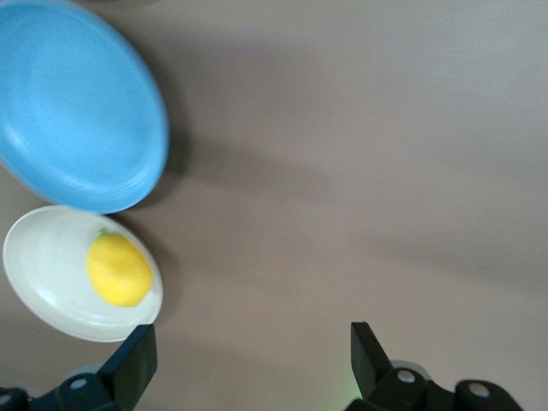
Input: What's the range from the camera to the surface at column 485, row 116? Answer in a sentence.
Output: From the lens, the surface at column 485, row 116 is about 26 cm away.
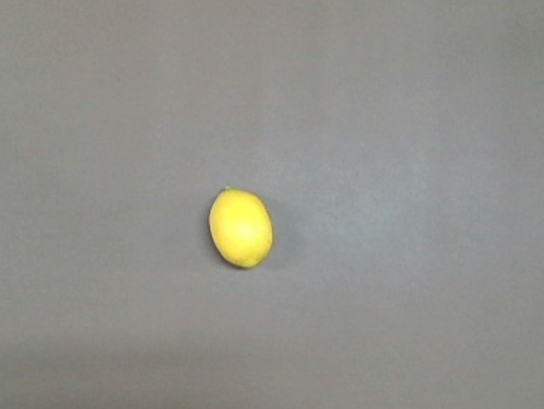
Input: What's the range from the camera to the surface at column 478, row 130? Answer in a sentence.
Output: From the lens, the surface at column 478, row 130 is about 68 cm away.
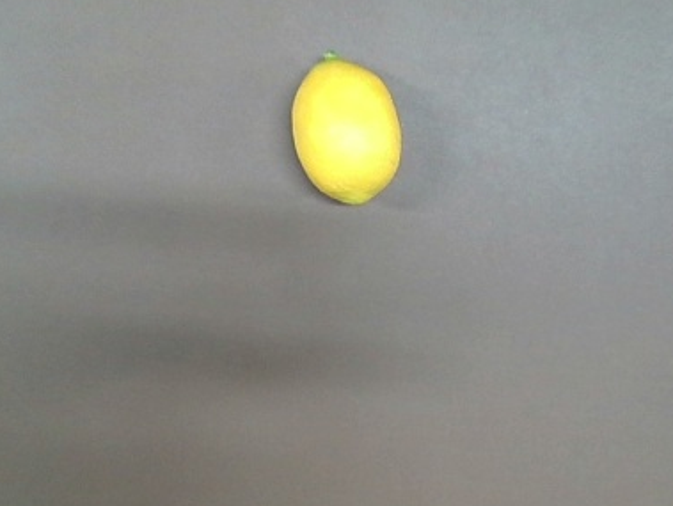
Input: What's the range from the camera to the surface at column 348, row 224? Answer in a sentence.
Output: From the lens, the surface at column 348, row 224 is about 45 cm away.
